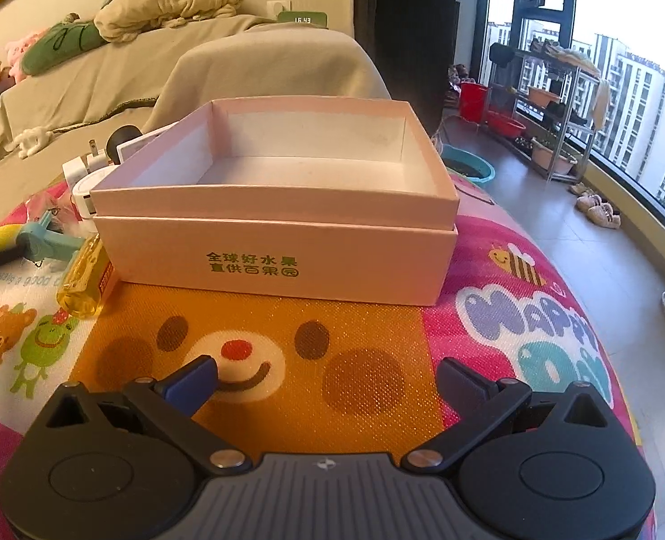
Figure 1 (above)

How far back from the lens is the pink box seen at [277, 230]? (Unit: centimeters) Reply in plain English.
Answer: 15.6 cm from the camera.
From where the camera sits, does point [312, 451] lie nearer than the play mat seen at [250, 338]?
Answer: yes
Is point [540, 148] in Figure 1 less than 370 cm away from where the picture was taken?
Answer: yes
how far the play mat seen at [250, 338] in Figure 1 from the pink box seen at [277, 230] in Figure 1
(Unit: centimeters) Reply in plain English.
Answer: Approximately 5.7 cm.
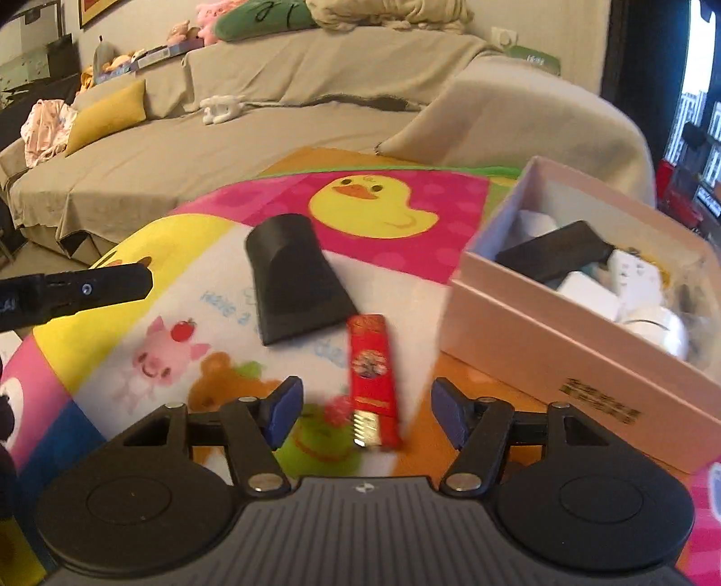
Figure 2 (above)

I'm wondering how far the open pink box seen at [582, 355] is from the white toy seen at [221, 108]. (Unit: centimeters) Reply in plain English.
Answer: That's roughly 104.0 cm.
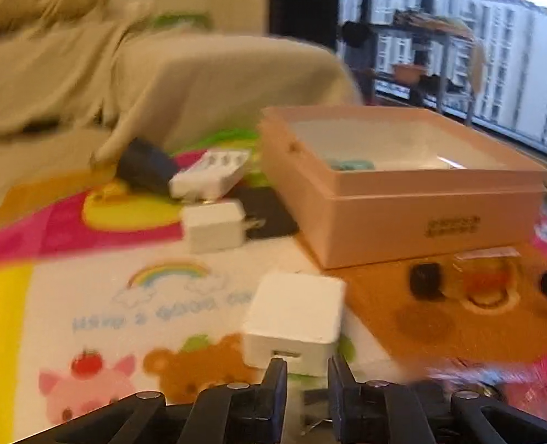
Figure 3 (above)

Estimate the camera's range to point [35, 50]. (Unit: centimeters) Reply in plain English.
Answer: It's 84.4 cm away.
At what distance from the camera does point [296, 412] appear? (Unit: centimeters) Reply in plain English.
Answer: Its depth is about 16.9 cm.
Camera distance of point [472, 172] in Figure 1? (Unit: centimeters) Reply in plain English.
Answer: 137.7 cm from the camera.
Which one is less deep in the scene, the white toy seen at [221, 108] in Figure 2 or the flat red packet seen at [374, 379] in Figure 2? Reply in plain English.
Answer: The flat red packet, I think.
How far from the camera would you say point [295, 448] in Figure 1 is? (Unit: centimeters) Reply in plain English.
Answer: 12.3 cm from the camera.
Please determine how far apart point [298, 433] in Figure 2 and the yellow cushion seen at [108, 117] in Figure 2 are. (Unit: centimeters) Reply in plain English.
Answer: I'd say 160.2 cm.
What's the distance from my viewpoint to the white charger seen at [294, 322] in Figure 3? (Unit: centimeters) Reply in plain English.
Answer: 18.7 cm from the camera.
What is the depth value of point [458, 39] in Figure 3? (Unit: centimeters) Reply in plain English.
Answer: Roughly 199.5 cm.
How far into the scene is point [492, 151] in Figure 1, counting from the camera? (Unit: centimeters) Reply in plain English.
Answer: 195.3 cm.
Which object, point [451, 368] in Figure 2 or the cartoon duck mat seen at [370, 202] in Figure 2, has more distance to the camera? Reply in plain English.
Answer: The cartoon duck mat seen at [370, 202] in Figure 2 is further.
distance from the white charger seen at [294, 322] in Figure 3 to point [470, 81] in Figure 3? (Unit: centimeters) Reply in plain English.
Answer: Looks like 235.4 cm.
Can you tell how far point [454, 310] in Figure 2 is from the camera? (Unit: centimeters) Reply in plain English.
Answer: Roughly 15.5 cm from the viewpoint.
